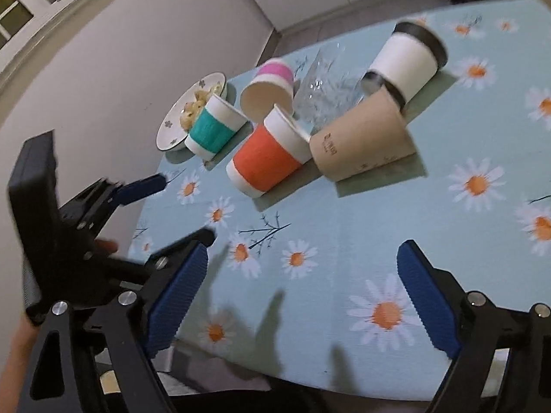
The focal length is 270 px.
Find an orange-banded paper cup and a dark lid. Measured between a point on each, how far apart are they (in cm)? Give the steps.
Orange-banded paper cup: at (277, 150), depth ≈ 27.1 cm
Dark lid: at (419, 32), depth ≈ 23.2 cm
Difference in the image plane ≈ 19.5 cm
Depth difference = 27.1 − 23.2 = 3.9 cm
Distance = √(difference in the image plane² + depth difference²) = √(19.5² + 3.9²) = 19.9 cm
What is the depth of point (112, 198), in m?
0.20
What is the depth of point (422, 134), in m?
0.25
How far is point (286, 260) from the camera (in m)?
0.26
